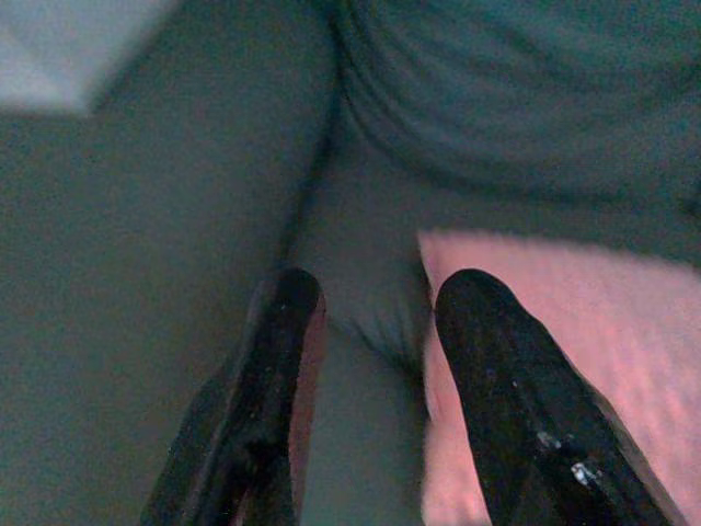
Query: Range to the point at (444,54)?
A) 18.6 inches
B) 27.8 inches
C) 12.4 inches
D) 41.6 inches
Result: A
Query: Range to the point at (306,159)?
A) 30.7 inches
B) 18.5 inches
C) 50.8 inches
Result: B
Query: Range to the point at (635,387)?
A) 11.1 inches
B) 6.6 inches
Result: A
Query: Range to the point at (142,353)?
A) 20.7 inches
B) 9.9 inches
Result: B
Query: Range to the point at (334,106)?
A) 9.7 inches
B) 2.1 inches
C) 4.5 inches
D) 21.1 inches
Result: D
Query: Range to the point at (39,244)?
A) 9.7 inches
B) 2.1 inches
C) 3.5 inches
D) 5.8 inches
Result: A
